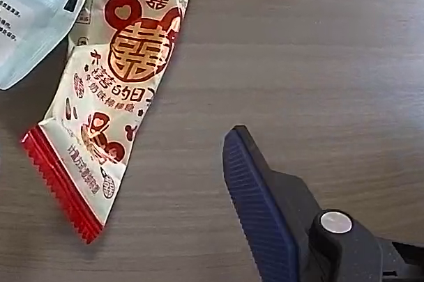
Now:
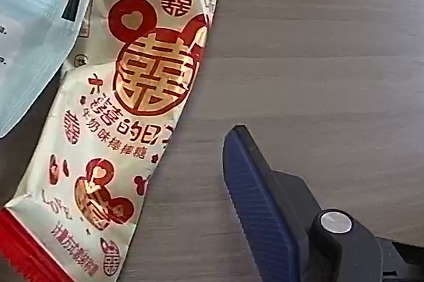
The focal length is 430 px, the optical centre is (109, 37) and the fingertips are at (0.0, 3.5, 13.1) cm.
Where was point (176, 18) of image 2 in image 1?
[156, 10]
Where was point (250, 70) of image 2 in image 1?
[216, 53]
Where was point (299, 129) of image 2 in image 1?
[258, 99]
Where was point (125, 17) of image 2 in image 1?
[117, 9]
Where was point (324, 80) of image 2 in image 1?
[277, 62]
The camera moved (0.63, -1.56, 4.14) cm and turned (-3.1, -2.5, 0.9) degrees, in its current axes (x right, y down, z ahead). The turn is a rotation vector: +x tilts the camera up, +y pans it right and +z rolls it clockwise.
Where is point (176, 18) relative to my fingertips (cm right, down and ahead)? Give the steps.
Match in image 1: (156, 10)
Lens distortion: small
With the camera's turn undone = (156, 10) rotated by (3.1, 2.5, -0.9) degrees = (175, -15)
Disparity in y = -15 - 18 = -33 px
Pixels from centre = -15 - 37 = -52 px
Depth = (focal length * move down - pixels from centre * move ahead) / disparity = (430 * (-1.56) - (-52) * 4.14) / (-33) = (-670.8 - (-215.28)) / (-33) = -455.52 / (-33) = 13.8 cm
Right of the camera = (x - centre x) * depth / focal length = (176 - 109) * 13.8 / 430 = 2.2 cm
Down from the camera = (y - centre y) * depth / focal length = (18 - 37) * 13.8 / 430 = -0.6 cm
From the fingertips = (right, down, depth) - fingertips = (2.2, -0.6, 13.8) - (0.0, 3.5, 13.1) = (2.2, -4.1, 0.7) cm
If I closed now, would that point be between the fingertips? no
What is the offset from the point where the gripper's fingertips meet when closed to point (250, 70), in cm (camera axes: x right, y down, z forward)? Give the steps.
Match in image 1: (216, 53)
Lens distortion: small
With the camera's turn undone = (216, 53) rotated by (3.1, 2.5, -0.9) degrees = (236, 28)
Disparity in y = 28 - 70 = -42 px
Pixels from centre = 28 - 37 = -9 px
Depth = (focal length * move down - pixels from centre * move ahead) / disparity = (430 * (-1.56) - (-9) * 4.14) / (-42) = (-670.8 - (-37.26)) / (-42) = -633.54 / (-42) = 15.1 cm
Right of the camera ~ 5.1 cm
Down from the camera ~ 1.2 cm
From the fingertips = (right, down, depth) - fingertips = (5.1, 1.2, 15.1) - (0.0, 3.5, 13.1) = (5.1, -2.3, 2.0) cm
If I closed now, would that point be between the fingertips? no
